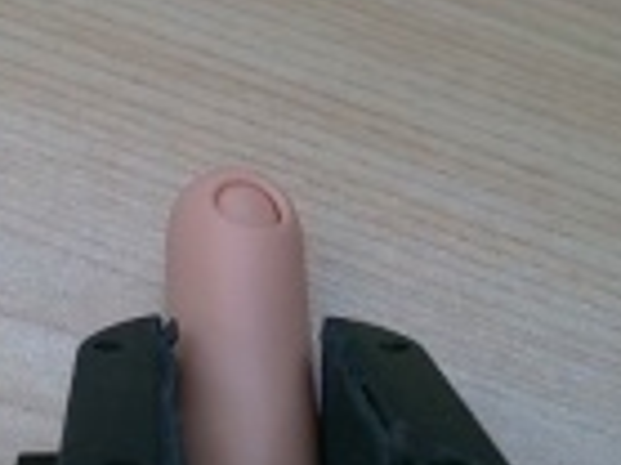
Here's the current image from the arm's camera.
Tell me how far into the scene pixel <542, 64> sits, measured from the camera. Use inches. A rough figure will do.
6 inches.
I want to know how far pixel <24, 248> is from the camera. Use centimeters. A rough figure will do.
12 centimeters.
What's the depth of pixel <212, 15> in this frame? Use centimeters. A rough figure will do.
15 centimeters.
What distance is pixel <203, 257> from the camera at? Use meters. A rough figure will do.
0.10 meters.
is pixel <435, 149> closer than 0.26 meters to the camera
Yes.
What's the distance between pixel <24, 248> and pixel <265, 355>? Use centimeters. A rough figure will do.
4 centimeters.
